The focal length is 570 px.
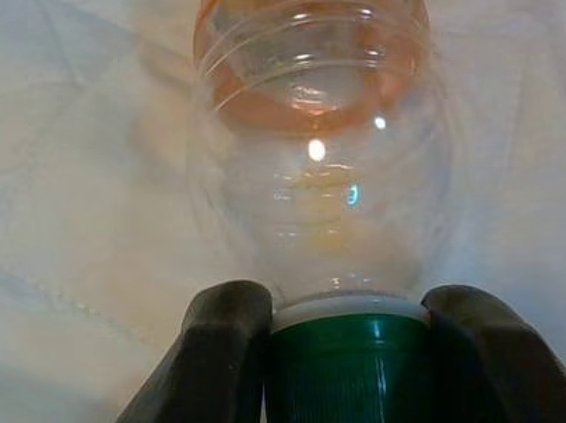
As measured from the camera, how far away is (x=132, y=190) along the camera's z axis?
0.480ft

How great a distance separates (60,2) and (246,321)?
0.141 m

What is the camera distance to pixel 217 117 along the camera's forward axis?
0.138 m

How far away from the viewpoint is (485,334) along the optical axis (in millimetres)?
74

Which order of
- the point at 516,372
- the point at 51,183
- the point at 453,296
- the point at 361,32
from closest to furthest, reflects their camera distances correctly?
the point at 516,372, the point at 453,296, the point at 361,32, the point at 51,183

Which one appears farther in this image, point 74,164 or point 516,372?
point 74,164

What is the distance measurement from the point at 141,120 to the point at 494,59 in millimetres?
99

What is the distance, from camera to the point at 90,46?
0.562 feet

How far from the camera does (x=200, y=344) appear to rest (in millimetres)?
75

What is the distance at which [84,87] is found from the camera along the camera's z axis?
0.164 meters

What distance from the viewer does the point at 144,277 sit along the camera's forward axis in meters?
0.134

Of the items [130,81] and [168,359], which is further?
[130,81]

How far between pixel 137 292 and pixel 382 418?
0.237ft

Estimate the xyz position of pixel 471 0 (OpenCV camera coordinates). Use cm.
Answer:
(5.6, -6.2, 16.9)

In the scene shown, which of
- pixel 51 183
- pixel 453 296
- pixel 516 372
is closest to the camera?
pixel 516 372

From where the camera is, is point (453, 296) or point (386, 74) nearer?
point (453, 296)

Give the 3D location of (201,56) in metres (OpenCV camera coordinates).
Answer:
(-0.020, -0.038, 0.144)

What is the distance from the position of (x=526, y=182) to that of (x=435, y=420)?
0.079m

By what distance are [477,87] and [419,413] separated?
0.102 metres

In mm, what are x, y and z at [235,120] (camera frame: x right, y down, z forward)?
(-11, -20, 132)

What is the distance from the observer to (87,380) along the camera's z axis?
122 millimetres

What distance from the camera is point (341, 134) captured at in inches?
4.89

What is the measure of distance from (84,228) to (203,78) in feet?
0.155
